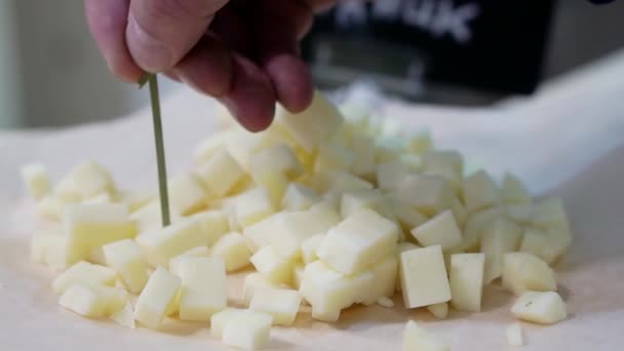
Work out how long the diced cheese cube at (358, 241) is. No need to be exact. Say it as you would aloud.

Two centimetres

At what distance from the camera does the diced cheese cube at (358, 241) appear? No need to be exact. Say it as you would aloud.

Twenty-eight centimetres

